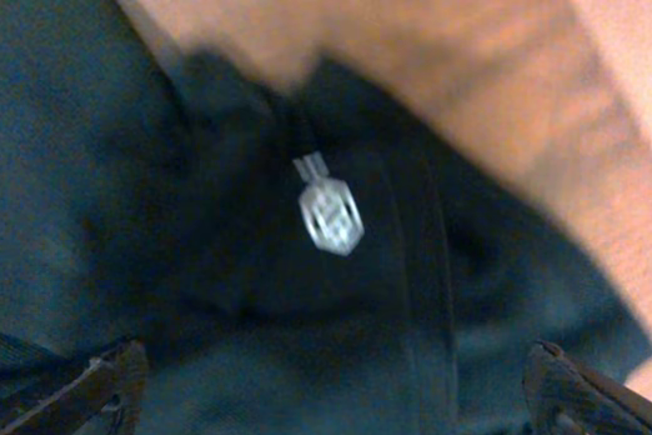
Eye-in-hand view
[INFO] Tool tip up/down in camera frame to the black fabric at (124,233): up
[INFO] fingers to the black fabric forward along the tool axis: 49 millimeters
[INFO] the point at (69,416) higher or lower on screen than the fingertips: lower
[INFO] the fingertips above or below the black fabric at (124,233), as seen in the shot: below
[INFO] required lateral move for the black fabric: left
